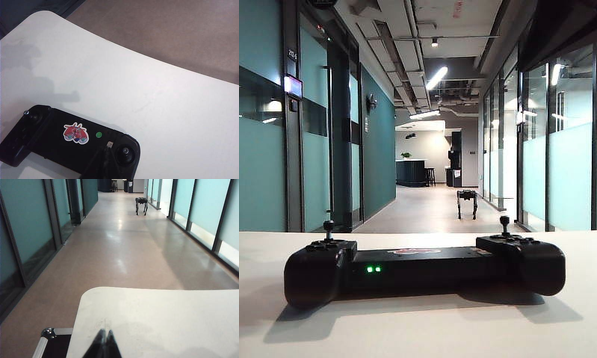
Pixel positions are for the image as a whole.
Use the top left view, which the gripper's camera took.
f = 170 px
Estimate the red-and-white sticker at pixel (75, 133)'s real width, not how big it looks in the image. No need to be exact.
30 mm
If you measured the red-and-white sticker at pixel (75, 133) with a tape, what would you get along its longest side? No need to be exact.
42 mm
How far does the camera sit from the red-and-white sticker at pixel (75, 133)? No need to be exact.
289 mm
